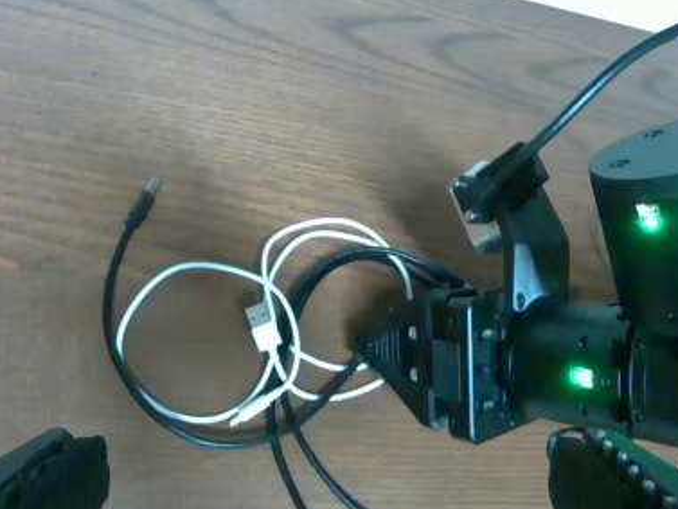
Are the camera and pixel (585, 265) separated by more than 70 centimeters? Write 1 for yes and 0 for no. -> 0
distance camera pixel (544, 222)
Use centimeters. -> 28.4 centimeters
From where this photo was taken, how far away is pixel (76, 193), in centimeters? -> 35.3 centimeters
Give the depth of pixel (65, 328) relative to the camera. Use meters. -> 0.314 meters
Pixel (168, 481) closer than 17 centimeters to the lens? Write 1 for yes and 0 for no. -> 0
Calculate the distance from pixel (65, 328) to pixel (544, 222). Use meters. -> 0.256 meters
